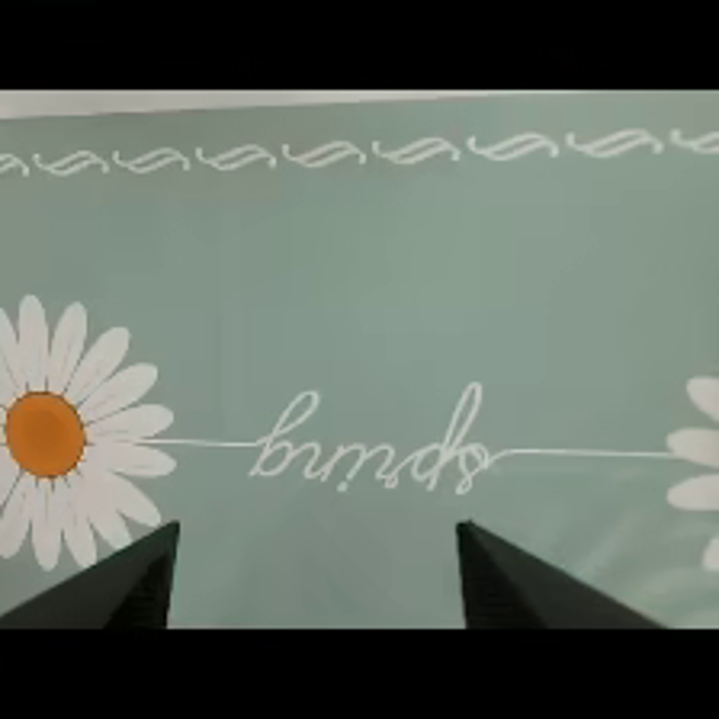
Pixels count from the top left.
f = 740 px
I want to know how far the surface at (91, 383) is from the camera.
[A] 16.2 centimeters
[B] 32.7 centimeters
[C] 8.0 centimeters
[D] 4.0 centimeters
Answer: [B] 32.7 centimeters
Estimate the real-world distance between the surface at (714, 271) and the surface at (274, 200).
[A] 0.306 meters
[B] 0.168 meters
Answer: [B] 0.168 meters
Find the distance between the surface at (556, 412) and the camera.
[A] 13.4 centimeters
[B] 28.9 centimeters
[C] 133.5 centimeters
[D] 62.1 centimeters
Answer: [B] 28.9 centimeters
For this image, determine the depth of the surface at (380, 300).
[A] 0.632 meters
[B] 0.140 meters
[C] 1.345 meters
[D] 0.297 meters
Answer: [D] 0.297 meters
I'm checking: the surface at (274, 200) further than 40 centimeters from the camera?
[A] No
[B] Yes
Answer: [A] No
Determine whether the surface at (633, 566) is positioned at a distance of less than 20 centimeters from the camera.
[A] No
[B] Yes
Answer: [A] No
